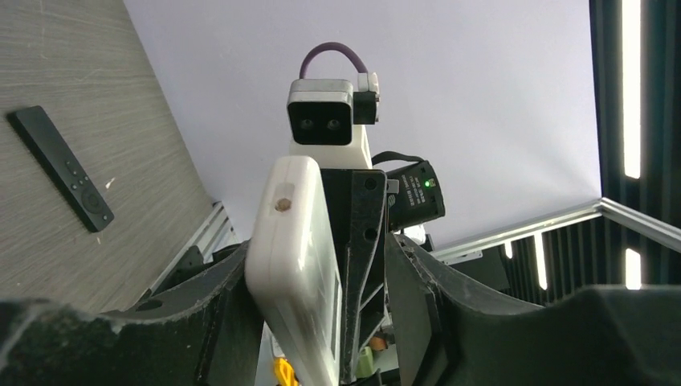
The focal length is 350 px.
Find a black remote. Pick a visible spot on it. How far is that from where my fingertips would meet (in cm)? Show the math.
Where the fingertips would meet: at (332, 236), depth ≈ 14.9 cm
Black remote: at (31, 124), depth ≈ 36.4 cm
Ahead = object depth − fingertip depth = 36.4 − 14.9 = 21.5 cm
Right of the fingertips ≈ -32.4 cm
Down from the fingertips ≈ -9.2 cm
Distance = √(ahead² + right² + down²) = √(21.5² + (-32.4)² + (-9.2)²) = 40.0 cm
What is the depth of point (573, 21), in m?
0.739
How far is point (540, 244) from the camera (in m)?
3.783
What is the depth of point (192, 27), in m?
0.701
